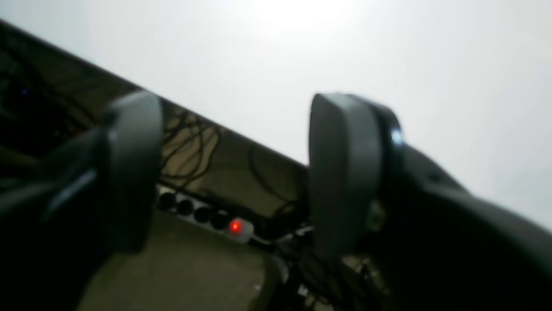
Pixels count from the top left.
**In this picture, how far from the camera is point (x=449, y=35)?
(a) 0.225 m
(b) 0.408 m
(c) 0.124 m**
a

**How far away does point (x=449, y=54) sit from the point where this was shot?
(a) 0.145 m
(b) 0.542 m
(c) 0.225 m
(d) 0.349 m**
c

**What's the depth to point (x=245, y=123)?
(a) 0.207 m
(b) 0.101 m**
a

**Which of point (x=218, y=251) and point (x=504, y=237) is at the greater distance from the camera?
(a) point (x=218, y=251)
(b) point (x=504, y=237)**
a

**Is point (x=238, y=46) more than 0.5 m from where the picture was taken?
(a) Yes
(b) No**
b

